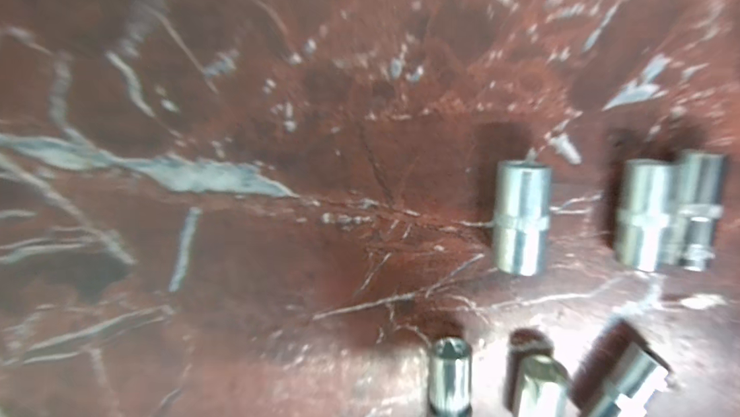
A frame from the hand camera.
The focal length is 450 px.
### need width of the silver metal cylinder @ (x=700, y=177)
0.010 metres

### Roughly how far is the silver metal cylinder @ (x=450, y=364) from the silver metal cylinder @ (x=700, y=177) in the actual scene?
0.071 metres

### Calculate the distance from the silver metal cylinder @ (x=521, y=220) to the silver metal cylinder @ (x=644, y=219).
0.030 metres

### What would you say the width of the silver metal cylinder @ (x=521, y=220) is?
0.013 metres

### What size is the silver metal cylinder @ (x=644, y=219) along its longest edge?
0.024 metres

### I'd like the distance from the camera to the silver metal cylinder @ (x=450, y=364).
0.109 metres

